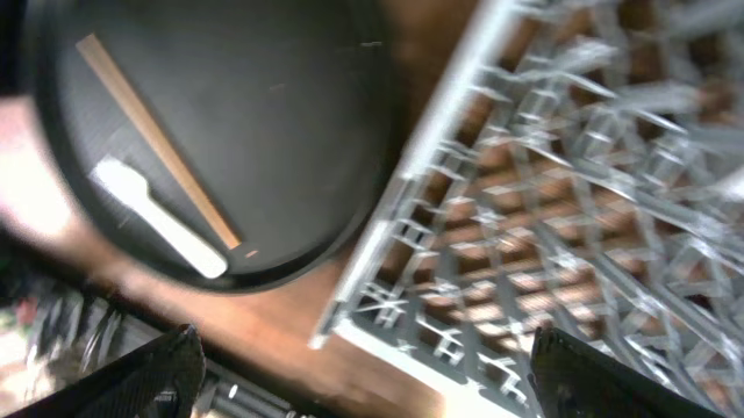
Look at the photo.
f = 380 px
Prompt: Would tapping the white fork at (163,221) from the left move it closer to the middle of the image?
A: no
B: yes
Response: B

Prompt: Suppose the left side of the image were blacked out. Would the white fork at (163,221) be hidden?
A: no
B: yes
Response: B

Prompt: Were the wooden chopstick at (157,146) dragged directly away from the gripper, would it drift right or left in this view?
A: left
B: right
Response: A

